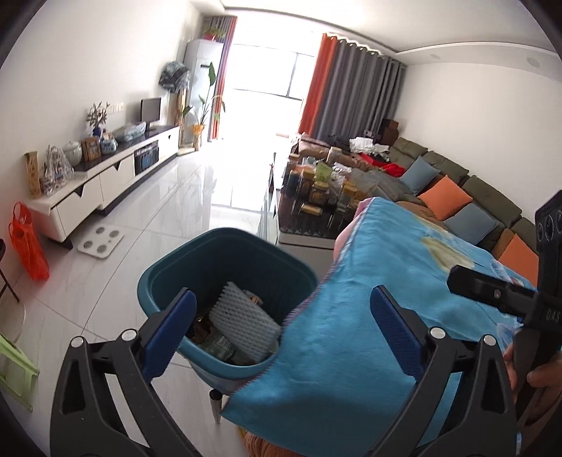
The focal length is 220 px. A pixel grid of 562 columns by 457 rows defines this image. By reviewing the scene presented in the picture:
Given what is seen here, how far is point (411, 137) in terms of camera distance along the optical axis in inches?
108.16

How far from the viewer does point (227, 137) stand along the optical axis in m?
3.632

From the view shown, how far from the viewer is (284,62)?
9.760ft

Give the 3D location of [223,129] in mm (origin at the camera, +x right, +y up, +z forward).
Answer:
(-1068, 1749, 3494)

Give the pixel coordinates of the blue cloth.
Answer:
(369,316)

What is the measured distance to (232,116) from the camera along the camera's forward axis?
3472 millimetres

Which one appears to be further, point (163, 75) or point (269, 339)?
point (163, 75)

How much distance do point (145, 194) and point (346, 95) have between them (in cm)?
333.4

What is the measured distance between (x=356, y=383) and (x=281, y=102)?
13.298 feet

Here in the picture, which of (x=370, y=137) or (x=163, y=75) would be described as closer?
(x=163, y=75)

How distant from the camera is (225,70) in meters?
2.700

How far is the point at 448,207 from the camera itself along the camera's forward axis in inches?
59.34

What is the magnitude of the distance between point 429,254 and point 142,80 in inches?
108.28

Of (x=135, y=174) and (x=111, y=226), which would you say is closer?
(x=111, y=226)

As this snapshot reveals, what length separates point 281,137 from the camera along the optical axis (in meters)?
3.805

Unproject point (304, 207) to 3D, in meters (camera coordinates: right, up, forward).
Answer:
(0.099, 0.094, 1.022)

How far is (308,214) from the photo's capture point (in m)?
1.036

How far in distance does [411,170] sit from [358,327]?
2465 millimetres
